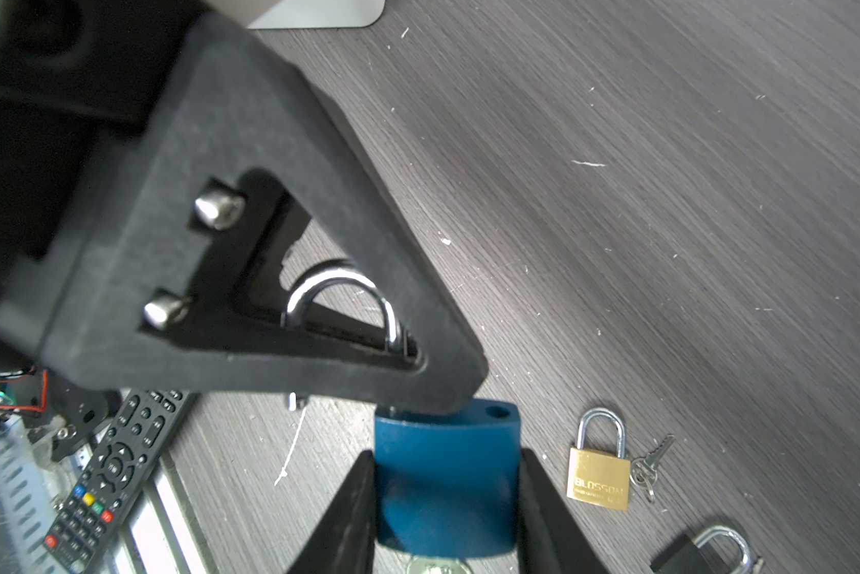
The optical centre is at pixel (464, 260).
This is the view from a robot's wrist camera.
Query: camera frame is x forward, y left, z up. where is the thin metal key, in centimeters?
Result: (21.1, -12.2, -11.8)
